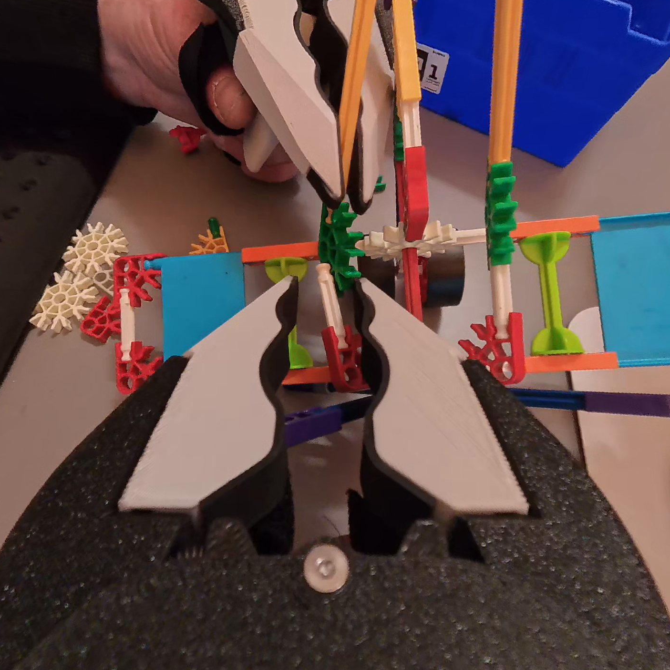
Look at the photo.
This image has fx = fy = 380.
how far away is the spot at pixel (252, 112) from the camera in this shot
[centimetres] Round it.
15 centimetres
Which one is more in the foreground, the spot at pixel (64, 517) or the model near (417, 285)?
the spot at pixel (64, 517)
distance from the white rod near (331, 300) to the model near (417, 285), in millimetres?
33 millimetres
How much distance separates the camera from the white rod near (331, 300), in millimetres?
140 millimetres
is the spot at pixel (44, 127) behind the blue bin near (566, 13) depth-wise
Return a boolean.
true
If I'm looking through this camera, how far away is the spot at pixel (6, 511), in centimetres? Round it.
18 centimetres
